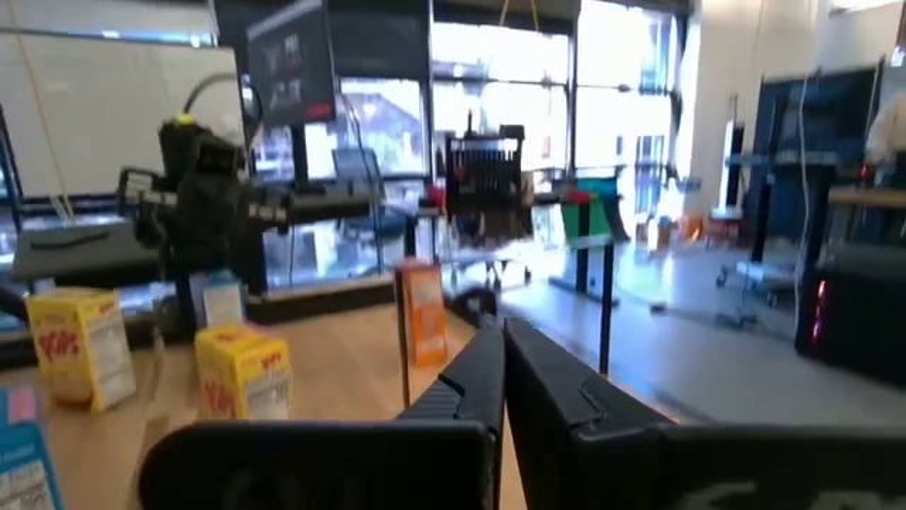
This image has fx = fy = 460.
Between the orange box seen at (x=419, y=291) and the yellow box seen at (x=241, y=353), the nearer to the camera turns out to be the yellow box.
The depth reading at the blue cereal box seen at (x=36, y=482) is 25.3cm.
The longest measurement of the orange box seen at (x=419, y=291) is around 13.1cm.
